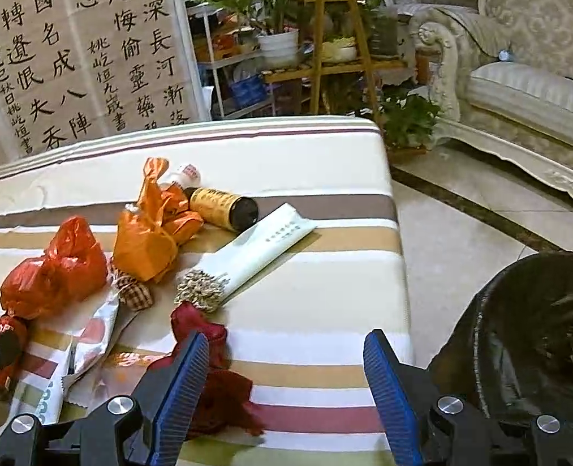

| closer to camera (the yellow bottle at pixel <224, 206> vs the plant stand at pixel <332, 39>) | The yellow bottle |
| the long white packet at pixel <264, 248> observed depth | 20.5 centimetres |
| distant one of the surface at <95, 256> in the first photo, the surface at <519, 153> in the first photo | The surface at <519, 153> in the first photo |
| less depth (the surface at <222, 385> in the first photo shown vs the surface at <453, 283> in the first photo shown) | The surface at <222, 385> in the first photo shown |
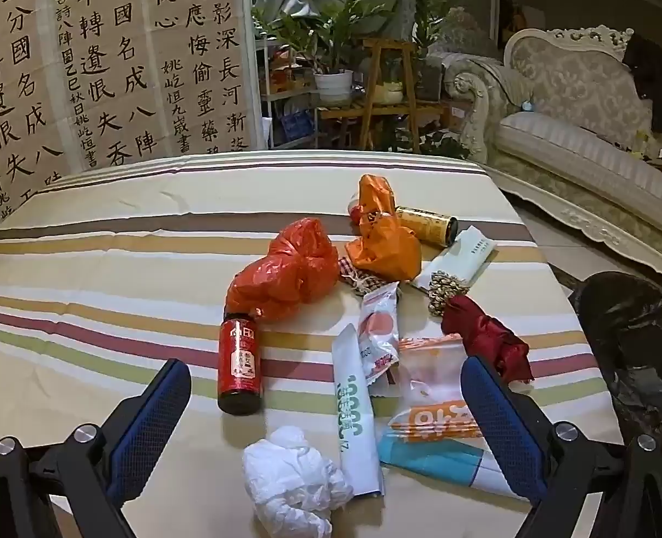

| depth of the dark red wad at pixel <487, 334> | 16.2 centimetres |
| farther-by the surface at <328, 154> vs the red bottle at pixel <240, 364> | 26.9 centimetres |
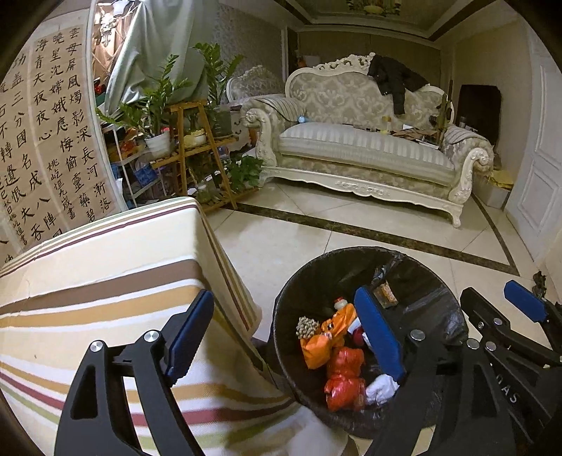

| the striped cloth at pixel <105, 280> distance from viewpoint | 19.3 centimetres |
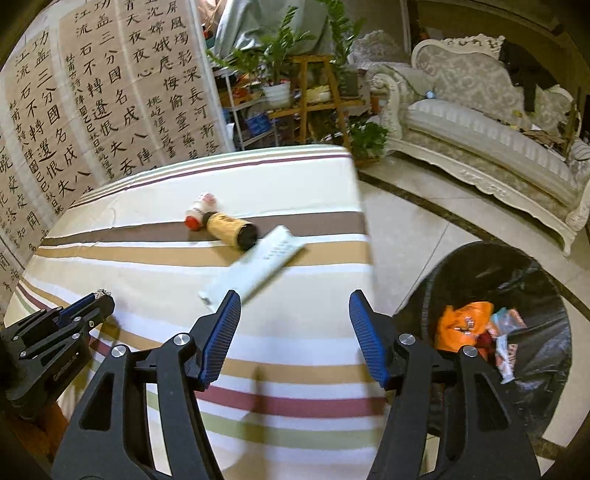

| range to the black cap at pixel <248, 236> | 17.8 centimetres |
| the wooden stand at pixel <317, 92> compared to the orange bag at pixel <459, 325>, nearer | The orange bag |
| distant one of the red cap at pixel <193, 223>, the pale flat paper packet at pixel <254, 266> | The red cap |
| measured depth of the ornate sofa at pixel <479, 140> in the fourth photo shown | 86.8 centimetres |
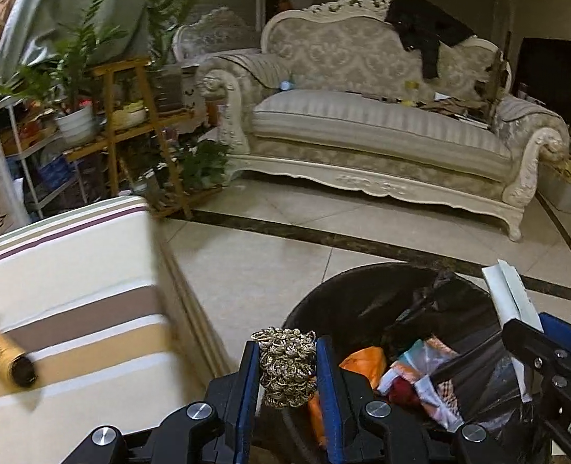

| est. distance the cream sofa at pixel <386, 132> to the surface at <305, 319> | 120.1 centimetres |
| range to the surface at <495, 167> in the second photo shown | 147.2 centimetres |
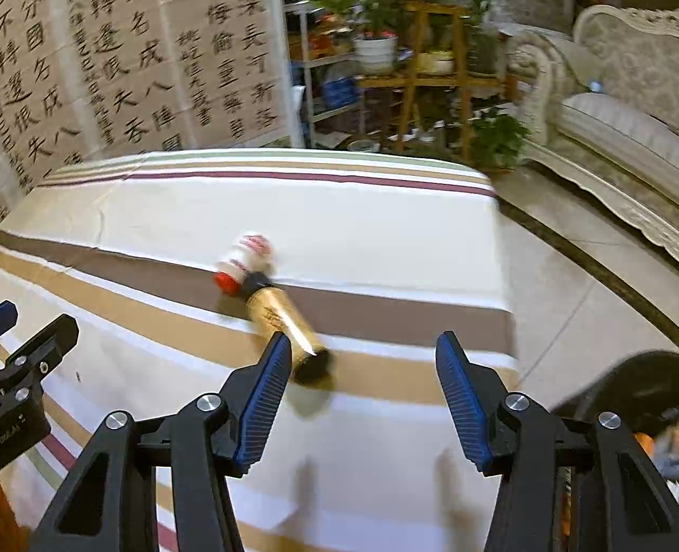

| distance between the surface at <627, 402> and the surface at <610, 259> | 106.1 centimetres |
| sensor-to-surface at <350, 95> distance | 127.4 centimetres |
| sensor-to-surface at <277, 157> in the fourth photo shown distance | 31.9 centimetres |
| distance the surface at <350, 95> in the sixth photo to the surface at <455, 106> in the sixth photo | 45.4 centimetres |
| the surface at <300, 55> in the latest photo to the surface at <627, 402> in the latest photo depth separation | 80.9 centimetres |
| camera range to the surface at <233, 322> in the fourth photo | 10.3 centimetres |
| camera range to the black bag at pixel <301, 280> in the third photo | 29.7 centimetres |
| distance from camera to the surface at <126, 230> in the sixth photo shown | 26.3 centimetres |
